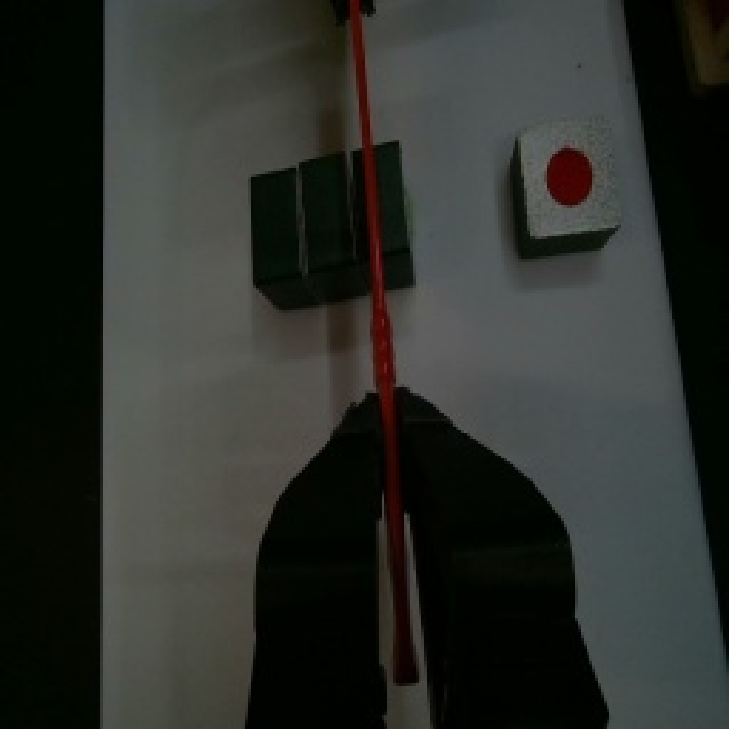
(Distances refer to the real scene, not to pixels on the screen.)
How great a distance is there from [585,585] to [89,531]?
235mm

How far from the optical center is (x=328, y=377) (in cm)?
21.5

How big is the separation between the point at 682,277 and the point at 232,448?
8.49 inches

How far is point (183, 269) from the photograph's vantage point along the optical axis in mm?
233

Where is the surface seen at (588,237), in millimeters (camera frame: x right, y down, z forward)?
(95, -41, 191)

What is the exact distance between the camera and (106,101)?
25.2 cm

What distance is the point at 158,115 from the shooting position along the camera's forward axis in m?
0.248

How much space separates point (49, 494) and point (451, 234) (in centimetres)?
22.5

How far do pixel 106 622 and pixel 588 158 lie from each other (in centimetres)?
27.5

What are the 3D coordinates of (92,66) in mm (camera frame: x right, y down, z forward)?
(-160, -130, 256)

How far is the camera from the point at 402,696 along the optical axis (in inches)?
7.52

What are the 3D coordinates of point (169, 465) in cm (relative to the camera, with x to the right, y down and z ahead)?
(-9.9, 3.7, 22.1)

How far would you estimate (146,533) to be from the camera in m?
0.219

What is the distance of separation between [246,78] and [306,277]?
0.114 meters

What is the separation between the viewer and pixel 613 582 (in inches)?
7.30

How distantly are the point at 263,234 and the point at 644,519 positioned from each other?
18.5 cm

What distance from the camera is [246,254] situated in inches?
9.02

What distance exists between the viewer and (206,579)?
21.1 centimetres
